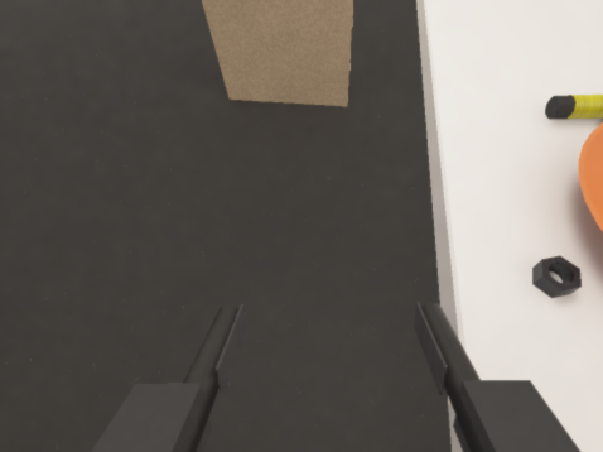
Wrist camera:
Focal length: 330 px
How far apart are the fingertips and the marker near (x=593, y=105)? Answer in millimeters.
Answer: Around 254 millimeters, I'd say.
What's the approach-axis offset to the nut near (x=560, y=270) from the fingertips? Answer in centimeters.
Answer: 3.3 centimeters ahead.
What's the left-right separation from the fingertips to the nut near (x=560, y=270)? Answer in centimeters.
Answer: Looks like 12.8 centimeters to the right.
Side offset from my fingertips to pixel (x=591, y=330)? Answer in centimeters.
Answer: Just about 13.4 centimeters to the right.
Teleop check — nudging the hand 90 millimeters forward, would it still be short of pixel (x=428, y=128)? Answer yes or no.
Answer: yes
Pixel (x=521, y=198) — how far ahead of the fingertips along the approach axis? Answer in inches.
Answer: 3.2 inches ahead.
